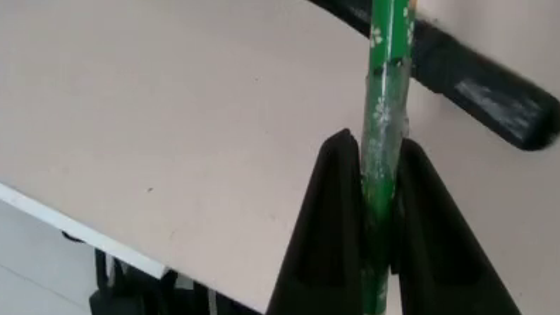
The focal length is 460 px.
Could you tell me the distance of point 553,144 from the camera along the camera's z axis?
15.6 centimetres

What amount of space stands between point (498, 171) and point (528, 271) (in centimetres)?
4.2

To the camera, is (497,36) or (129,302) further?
(129,302)

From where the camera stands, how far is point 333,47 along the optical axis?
16.2cm

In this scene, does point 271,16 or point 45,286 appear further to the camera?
point 45,286

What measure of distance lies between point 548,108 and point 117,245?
167 millimetres

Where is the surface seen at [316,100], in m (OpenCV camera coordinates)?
(0.014, -0.020, 0.167)

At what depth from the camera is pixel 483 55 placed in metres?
0.141

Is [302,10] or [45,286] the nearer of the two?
[302,10]

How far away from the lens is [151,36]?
173 mm

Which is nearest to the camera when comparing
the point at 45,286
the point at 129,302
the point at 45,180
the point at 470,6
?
the point at 470,6

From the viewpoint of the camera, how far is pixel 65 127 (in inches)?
7.32

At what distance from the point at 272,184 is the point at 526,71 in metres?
0.100

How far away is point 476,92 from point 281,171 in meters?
0.075

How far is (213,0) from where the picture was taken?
0.166 meters

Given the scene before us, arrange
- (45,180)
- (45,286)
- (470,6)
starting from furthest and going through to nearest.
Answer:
(45,286) > (45,180) > (470,6)

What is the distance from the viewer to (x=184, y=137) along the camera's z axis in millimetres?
178

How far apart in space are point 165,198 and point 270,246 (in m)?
0.044

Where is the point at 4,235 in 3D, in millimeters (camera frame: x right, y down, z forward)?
(-699, 200, 1282)

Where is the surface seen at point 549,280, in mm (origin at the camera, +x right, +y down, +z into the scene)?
(104, 48, 166)

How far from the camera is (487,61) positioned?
140 mm

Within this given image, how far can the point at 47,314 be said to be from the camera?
1.327 meters

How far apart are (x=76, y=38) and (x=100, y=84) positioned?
18 millimetres
